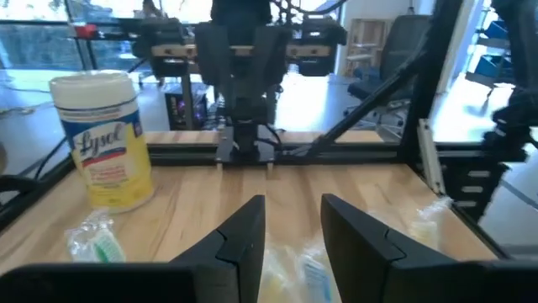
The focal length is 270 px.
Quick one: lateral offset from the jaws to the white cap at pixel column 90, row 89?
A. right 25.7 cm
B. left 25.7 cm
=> B.
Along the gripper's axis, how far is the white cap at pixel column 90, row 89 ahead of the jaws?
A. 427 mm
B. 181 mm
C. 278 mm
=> C.
